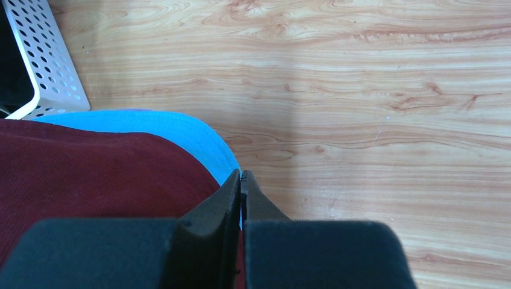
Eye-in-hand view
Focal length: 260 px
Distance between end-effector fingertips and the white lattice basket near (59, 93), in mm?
~290 millimetres
